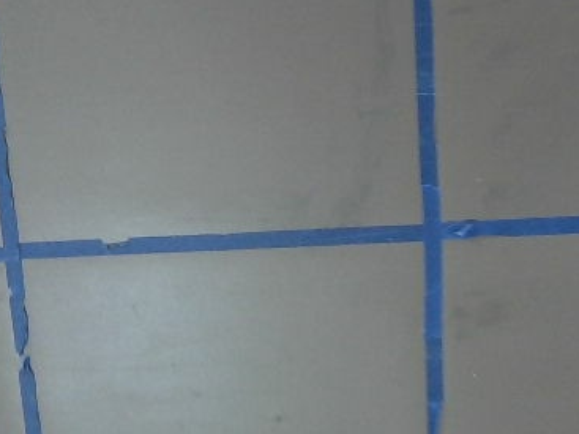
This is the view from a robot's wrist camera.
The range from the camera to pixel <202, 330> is 17 inches.
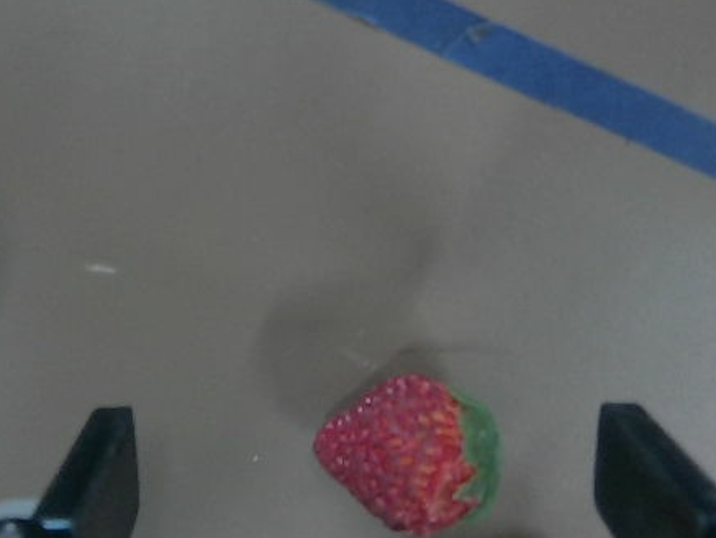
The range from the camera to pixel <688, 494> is 5 inches.
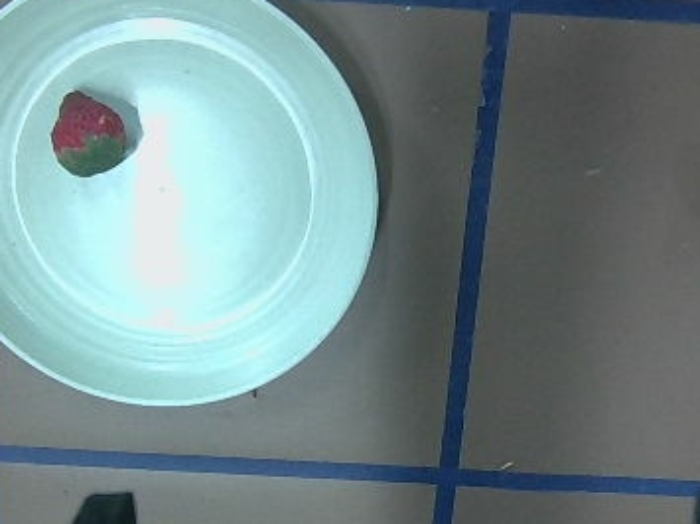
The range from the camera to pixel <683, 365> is 18 inches.
